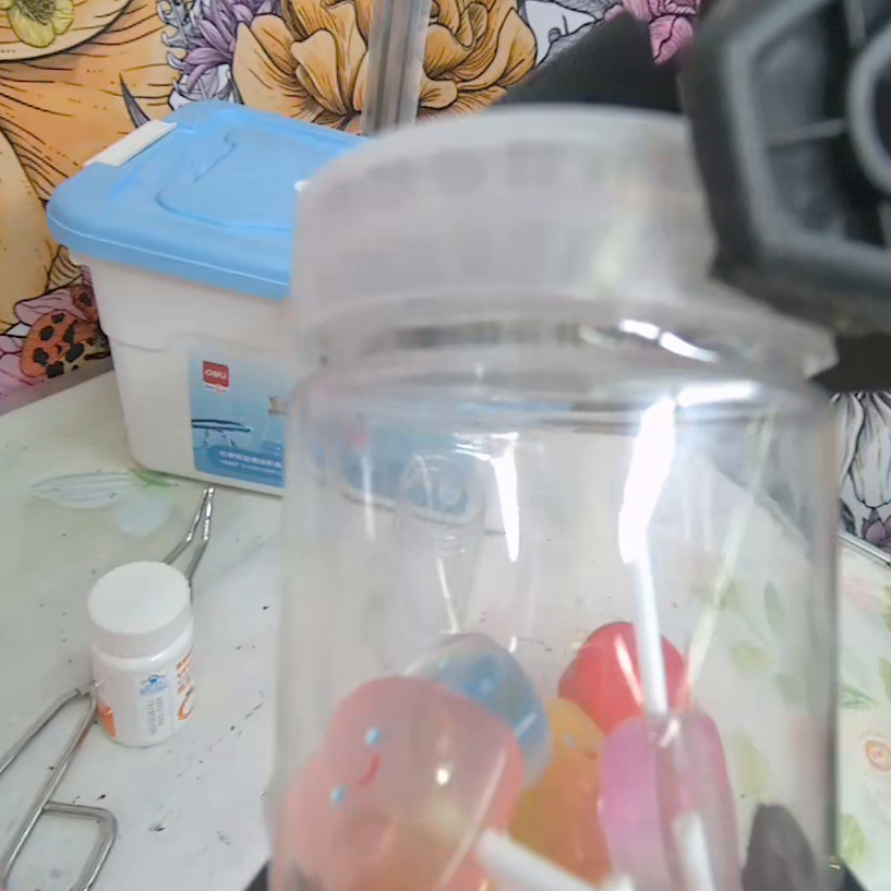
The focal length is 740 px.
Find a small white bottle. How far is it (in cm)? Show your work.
Position in the image: (137, 605)
Endpoints: (137, 562), (147, 745)
Size in pixels = √((147 − 137)² + (745 − 562)²) = 183 px
Physical size ≈ 8.9 cm
Distance = focal length × physical size / size in pixels = 740 × 8.9 / 183 = 36.0 cm
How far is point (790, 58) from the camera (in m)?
0.058
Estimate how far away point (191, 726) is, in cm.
38.4
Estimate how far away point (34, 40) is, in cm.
47.7
